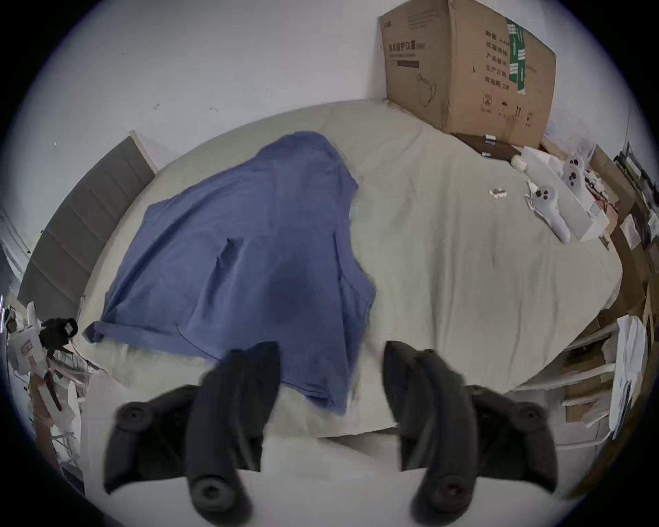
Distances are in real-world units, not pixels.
Tell me how far it is between point (347, 210) and point (199, 179). Answer: 50.3cm
Which one is closer to the lens, point (347, 210) or point (199, 179), in this image? Answer: point (347, 210)
How far is point (324, 288) located from point (333, 205)? Answer: 13.8cm
Is point (333, 205) more in the foreground than point (367, 247)? (yes/no) Answer: no
the depth at point (160, 255)? Answer: 31.6cm
Tell me the distance from the viewpoint to point (188, 358). Answer: 19.6cm
Camera distance of point (324, 288)? Answer: 21.4cm
